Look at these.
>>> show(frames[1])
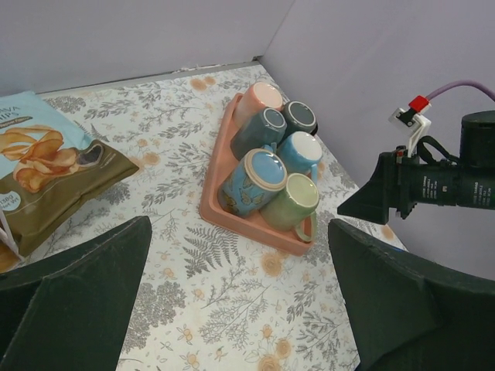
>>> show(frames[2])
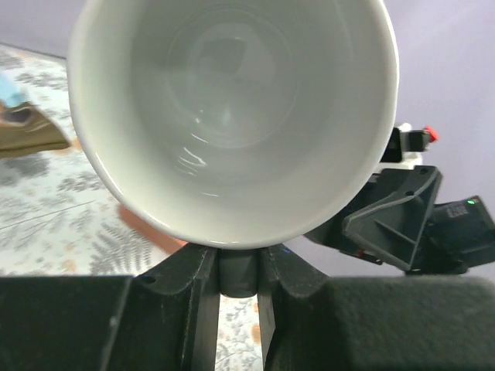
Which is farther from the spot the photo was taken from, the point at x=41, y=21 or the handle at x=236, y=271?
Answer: The point at x=41, y=21
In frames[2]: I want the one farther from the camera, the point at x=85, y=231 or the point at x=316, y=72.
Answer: The point at x=85, y=231
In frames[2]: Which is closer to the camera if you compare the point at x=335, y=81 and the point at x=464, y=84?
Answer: The point at x=335, y=81
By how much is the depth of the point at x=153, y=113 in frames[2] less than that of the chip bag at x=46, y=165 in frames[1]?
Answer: 30 cm
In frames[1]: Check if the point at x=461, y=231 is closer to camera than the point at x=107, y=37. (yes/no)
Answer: No
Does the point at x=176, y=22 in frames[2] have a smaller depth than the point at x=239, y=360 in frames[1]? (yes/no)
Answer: Yes
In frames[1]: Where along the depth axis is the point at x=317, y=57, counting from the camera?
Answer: 80 cm
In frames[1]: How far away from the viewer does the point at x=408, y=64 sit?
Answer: 66 cm
